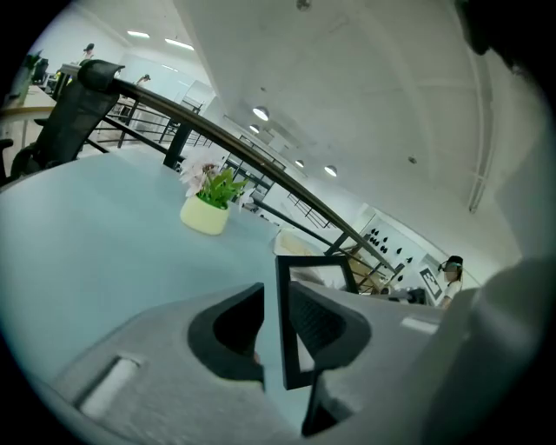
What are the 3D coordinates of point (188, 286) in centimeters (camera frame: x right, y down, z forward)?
(-14.9, 11.2, 18.0)

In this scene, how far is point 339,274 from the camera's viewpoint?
168 millimetres

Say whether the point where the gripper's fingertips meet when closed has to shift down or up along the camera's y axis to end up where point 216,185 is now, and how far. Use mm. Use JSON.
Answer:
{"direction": "up", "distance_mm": 140}

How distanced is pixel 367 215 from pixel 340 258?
244.91 inches

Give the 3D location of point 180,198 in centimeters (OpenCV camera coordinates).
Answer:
(-30.2, -6.5, 35.2)

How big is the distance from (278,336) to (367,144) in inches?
157.64

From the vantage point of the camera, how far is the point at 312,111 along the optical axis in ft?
10.01

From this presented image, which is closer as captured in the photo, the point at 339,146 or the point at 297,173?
the point at 339,146

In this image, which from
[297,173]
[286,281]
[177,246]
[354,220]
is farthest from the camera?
[297,173]

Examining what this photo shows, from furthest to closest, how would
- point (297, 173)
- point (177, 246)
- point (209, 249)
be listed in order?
point (297, 173), point (209, 249), point (177, 246)

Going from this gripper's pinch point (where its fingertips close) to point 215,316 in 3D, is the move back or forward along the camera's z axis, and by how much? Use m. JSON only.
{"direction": "back", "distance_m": 0.054}

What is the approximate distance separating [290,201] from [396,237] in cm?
511.3

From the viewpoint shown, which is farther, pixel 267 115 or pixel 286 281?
pixel 267 115

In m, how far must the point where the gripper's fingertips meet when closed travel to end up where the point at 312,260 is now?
0.07

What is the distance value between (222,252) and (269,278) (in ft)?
0.46

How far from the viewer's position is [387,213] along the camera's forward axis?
367.4cm

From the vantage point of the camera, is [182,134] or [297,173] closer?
[182,134]

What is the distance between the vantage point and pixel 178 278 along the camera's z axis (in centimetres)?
17.9

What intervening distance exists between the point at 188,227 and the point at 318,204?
2.496ft

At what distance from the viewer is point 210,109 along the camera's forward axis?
3.27 meters

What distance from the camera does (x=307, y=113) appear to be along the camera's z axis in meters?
3.24

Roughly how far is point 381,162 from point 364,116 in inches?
51.86

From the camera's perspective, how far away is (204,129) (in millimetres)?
494

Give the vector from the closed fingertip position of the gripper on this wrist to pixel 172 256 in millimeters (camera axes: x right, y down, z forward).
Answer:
(-203, 16, 91)

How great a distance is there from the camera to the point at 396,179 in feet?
8.63

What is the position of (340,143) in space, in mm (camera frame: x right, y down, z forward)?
(1945, -2352, 3520)

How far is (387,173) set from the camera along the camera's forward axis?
2784 mm
